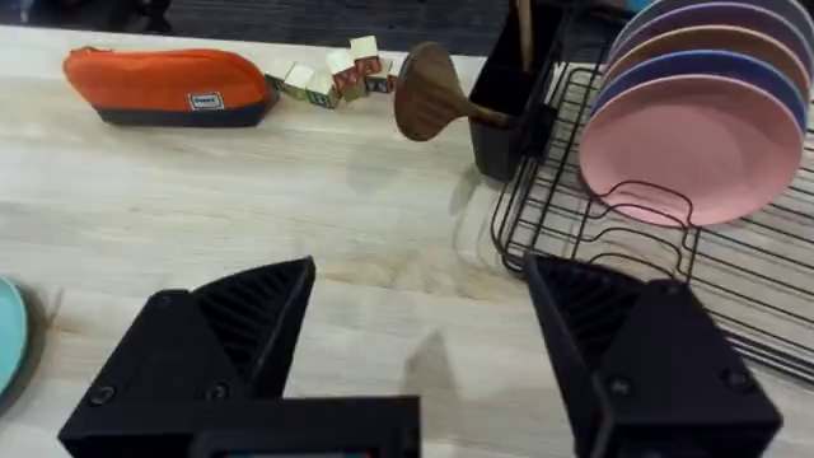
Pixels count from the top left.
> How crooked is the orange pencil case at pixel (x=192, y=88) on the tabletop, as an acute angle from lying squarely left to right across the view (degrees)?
5
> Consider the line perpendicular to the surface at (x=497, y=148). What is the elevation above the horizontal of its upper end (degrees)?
2
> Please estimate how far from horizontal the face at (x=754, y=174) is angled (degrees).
74
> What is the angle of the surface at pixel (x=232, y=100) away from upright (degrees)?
18
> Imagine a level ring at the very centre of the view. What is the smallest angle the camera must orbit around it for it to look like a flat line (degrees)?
67
